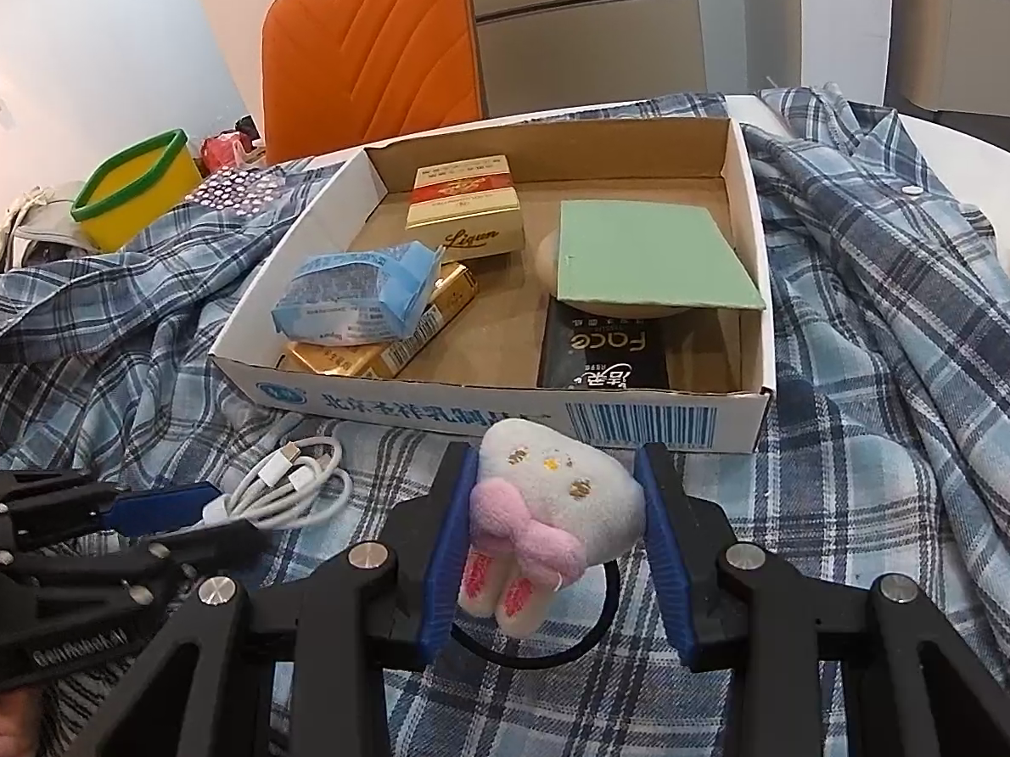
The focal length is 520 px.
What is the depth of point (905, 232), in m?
0.193
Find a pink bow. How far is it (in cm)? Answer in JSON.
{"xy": [550, 556], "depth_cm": 9.9}
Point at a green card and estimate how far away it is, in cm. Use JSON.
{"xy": [621, 253], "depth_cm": 19.2}
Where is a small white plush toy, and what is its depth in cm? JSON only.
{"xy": [555, 510], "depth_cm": 10.4}
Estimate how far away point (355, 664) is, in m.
0.053
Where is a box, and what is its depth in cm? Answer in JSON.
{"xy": [725, 417], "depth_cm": 15.8}
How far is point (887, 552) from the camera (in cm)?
13.4
